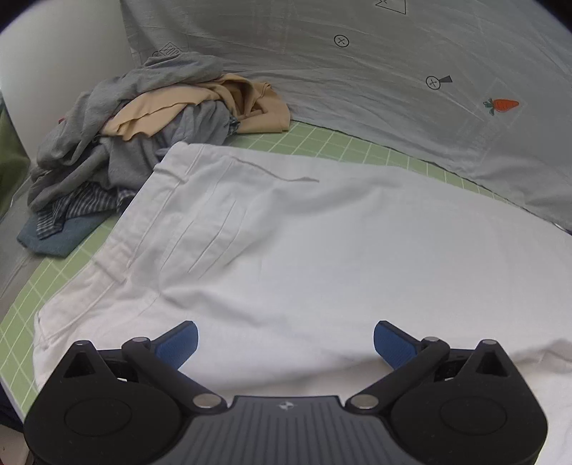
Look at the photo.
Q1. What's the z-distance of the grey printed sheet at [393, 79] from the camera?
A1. Close to 0.389 m.

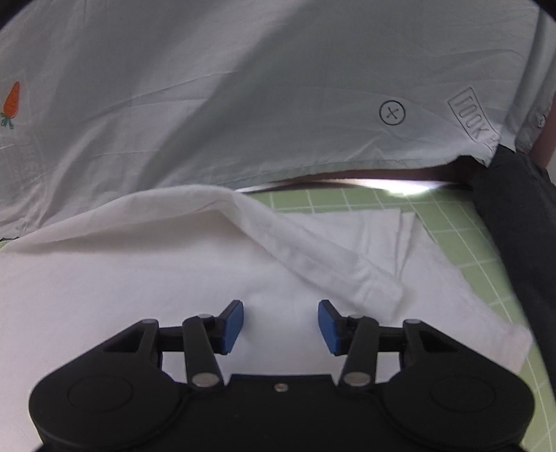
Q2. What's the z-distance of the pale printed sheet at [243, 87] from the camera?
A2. Close to 0.191 m.

